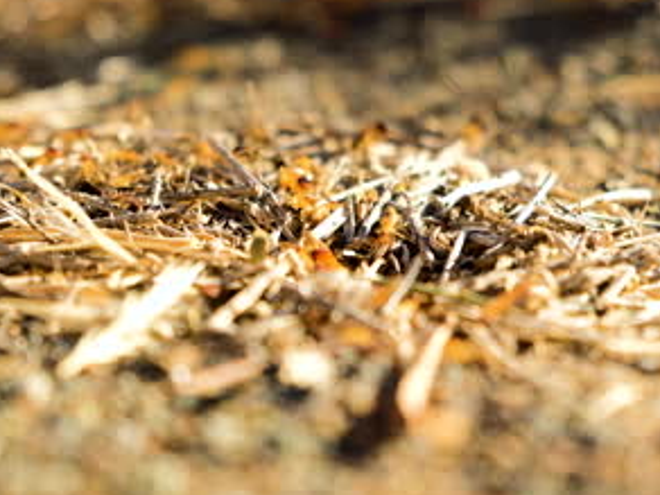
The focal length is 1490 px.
Q: Depth to the dry leaf fragment at (132, 322), please. [cm]
A: 23.3cm
Q: distance from camera to the surface at (507, 421) in cm?
A: 21.8cm
Q: What distance separates the surface at (1, 360) from the dry leaf fragment at (132, 322) in cm?
A: 2.1cm
Q: Report the depth value at the surface at (186, 247). [cm]
A: 25.2cm
